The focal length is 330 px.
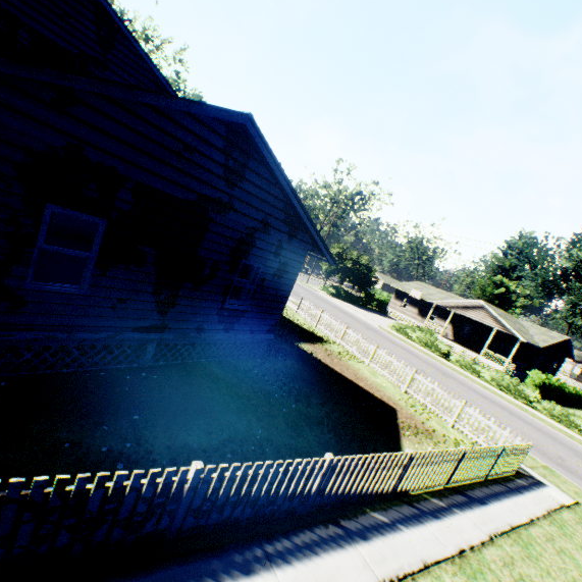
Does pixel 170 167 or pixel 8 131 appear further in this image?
pixel 170 167

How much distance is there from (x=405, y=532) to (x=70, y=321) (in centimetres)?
801

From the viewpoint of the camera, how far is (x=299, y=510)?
5.69 metres

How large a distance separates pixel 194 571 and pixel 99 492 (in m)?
1.71

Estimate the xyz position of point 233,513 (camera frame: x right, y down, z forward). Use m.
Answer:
(-0.89, 3.41, 4.84)

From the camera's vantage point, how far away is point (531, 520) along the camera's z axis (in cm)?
889

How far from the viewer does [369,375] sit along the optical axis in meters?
16.2

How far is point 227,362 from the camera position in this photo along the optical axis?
1087cm

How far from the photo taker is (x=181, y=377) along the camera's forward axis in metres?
8.71

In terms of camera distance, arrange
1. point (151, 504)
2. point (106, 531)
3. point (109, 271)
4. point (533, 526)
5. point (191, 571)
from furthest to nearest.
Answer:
point (533, 526), point (109, 271), point (151, 504), point (191, 571), point (106, 531)

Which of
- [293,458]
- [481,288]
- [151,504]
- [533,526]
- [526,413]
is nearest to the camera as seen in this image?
[151,504]

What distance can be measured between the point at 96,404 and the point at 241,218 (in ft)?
18.5

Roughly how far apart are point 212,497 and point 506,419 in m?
20.0

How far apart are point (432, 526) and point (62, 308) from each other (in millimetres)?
8963

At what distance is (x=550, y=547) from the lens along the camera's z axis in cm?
799

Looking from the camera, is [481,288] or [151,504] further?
[481,288]

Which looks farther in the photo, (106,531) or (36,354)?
(36,354)

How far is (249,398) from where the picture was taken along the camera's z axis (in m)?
9.15

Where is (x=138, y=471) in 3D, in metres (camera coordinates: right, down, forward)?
(-1.83, 2.15, 3.72)

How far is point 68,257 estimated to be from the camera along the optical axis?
11643 millimetres

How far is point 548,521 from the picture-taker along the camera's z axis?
9.22 metres

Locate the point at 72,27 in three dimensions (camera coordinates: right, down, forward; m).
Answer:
(-8.26, -9.93, 12.38)

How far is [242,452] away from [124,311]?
413 centimetres
